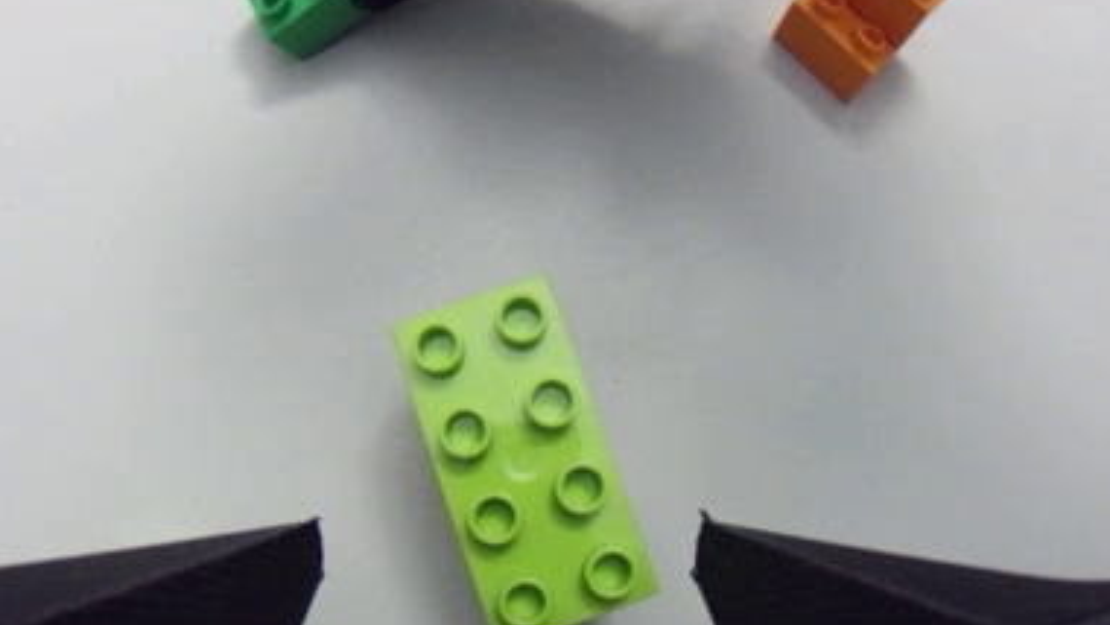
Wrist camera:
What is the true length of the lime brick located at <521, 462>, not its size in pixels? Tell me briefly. Maybe 6.2 cm.
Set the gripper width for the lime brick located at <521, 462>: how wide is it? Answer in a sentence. I'd estimate 3.1 cm.
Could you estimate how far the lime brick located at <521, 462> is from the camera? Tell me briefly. Maybe 11.7 cm.
